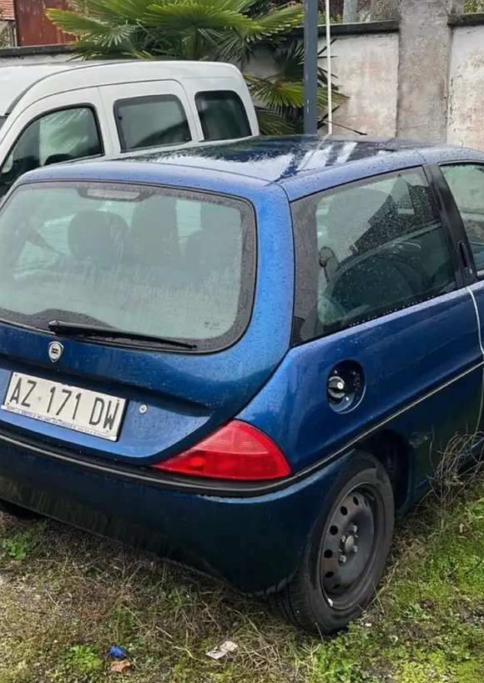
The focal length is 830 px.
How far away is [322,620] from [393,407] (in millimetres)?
759

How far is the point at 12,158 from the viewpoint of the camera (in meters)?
4.84

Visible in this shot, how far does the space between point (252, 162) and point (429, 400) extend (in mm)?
1120

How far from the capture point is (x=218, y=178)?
9.32 feet

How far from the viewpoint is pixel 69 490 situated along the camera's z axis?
9.05ft

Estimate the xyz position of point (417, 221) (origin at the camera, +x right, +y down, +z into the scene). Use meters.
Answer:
(0.71, -0.48, 3.32)

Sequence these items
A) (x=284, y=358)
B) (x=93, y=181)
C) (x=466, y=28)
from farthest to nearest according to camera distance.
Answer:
(x=466, y=28) → (x=93, y=181) → (x=284, y=358)

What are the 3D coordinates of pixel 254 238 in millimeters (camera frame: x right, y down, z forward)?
(41, -329, 2650)

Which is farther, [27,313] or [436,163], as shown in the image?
[436,163]

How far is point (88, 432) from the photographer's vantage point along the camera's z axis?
8.83 ft

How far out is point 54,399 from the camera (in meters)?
2.80

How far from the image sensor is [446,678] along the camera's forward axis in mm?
2709

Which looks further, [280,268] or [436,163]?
[436,163]

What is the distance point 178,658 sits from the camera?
2.82 metres

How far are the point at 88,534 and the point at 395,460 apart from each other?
131 centimetres

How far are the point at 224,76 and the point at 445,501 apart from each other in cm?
407

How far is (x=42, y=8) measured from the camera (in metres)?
13.6

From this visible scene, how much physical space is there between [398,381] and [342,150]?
3.46ft

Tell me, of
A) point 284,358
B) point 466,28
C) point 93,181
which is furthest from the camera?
point 466,28

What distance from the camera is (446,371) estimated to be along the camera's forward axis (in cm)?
324

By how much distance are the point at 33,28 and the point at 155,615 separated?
42.4 feet

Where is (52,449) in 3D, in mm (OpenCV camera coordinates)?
(-623, 354, 2764)

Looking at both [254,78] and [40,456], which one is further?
[254,78]
